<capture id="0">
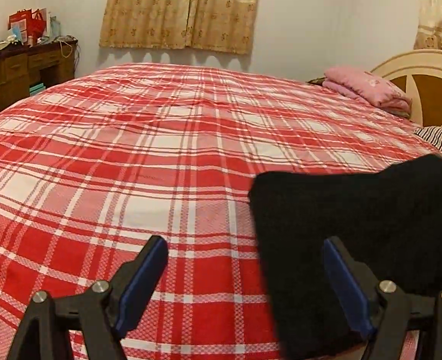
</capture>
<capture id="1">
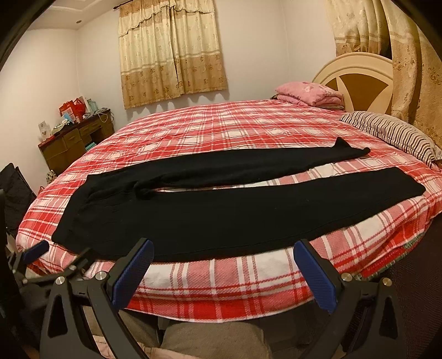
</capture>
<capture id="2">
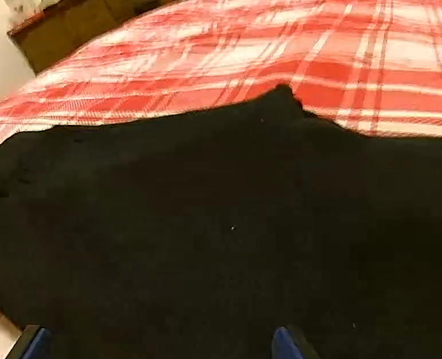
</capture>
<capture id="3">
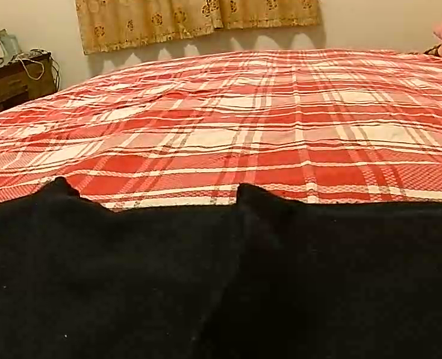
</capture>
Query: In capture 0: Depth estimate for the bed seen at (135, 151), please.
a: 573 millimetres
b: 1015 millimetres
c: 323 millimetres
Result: c
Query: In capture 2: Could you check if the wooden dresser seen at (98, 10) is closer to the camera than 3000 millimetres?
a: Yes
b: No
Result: a
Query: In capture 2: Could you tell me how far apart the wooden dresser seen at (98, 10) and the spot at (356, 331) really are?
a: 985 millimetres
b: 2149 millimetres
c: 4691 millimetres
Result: b
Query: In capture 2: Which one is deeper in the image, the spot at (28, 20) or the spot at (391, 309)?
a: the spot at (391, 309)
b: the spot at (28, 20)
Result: b
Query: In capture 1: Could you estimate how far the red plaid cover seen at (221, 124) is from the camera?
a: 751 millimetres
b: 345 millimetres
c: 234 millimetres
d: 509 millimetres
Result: a
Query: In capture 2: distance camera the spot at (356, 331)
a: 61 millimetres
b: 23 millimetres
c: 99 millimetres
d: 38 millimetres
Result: c
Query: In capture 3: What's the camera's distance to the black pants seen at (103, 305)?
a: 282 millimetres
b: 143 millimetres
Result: b
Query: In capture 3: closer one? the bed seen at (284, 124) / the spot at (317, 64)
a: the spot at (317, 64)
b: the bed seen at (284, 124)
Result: b
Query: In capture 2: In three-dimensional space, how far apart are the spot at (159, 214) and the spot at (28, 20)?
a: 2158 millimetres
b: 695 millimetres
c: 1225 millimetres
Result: a
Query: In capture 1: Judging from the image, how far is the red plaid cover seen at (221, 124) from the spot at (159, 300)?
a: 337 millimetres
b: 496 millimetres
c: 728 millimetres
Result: c
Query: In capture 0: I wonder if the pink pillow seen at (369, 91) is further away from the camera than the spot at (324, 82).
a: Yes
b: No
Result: b
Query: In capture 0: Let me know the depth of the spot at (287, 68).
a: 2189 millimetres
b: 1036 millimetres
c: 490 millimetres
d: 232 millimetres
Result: a
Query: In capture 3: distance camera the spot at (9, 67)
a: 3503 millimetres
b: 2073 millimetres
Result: b
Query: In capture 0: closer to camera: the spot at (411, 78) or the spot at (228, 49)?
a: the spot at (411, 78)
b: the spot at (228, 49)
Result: a
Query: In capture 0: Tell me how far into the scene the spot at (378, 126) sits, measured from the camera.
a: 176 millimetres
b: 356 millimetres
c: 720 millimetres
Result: c
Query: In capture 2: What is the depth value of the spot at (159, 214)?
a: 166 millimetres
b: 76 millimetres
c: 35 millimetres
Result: a
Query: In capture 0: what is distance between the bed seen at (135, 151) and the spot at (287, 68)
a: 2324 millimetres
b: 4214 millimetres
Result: a
